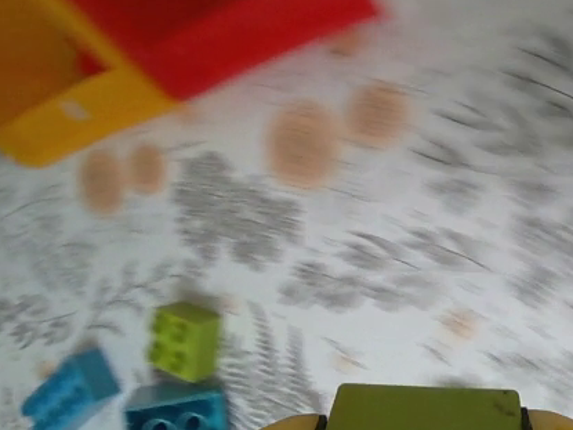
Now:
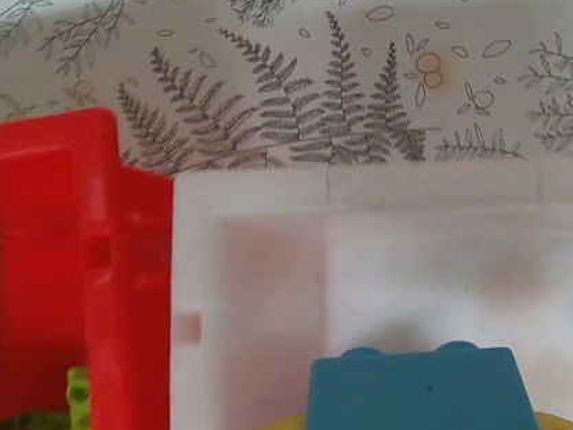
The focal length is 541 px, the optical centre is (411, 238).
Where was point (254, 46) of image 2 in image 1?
out of view
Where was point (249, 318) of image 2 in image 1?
out of view
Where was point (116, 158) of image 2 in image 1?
out of view
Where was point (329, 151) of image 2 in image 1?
out of view
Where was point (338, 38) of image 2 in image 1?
out of view
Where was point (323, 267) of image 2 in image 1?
out of view
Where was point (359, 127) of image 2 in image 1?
out of view
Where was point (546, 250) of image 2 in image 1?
out of view
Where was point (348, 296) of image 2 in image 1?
out of view
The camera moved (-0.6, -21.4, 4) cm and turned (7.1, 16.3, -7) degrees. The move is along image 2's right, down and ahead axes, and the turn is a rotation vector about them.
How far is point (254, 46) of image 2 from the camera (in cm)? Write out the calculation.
Same point in image 1: out of view, so can't triangulate
Depth ≈ 20.6 cm
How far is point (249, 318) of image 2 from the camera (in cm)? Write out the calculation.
Same point in image 1: out of view, so can't triangulate
Depth ≈ 12.8 cm
